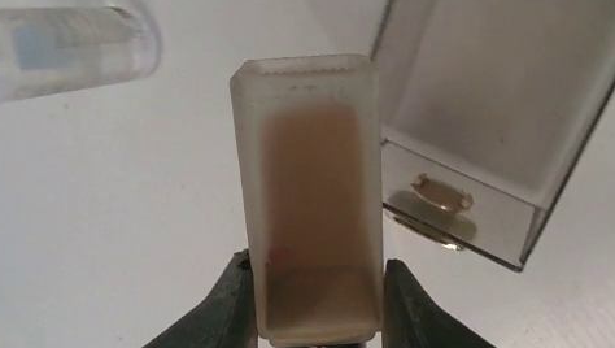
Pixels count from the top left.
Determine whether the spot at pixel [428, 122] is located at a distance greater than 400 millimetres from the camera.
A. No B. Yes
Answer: A
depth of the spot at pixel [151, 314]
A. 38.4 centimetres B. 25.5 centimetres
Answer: A
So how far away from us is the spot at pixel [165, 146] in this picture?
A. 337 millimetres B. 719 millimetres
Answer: A
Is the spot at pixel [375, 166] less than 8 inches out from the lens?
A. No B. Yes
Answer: B
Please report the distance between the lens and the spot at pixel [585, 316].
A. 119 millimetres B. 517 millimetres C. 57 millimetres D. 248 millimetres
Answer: D
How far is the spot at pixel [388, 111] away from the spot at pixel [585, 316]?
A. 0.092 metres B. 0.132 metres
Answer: B
